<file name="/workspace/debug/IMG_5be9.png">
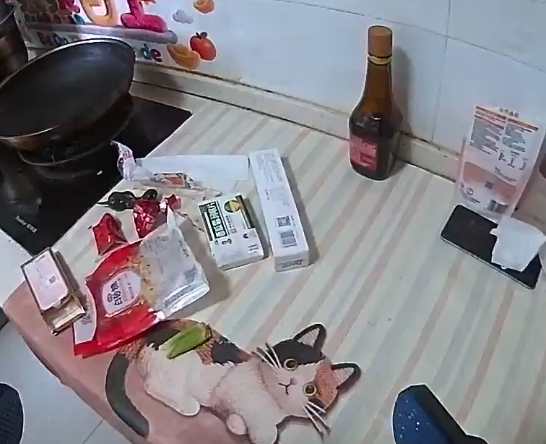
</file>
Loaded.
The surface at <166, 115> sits 857 millimetres from the camera.
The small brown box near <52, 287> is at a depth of 584 millimetres.
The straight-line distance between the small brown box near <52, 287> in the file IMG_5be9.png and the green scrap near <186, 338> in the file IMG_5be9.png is 223 millimetres.
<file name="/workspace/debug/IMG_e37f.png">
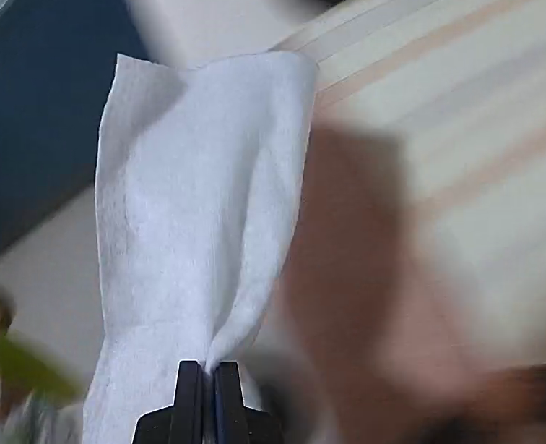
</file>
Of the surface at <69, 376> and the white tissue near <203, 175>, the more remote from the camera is the surface at <69, 376>.
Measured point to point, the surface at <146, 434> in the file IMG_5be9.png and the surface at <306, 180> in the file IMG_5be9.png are 441 millimetres apart.
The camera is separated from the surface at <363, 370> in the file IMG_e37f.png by 183 millimetres.
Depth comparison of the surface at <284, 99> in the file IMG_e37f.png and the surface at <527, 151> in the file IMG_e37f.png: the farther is the surface at <527, 151> in the file IMG_e37f.png.
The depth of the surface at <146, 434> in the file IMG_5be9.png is 464 millimetres.
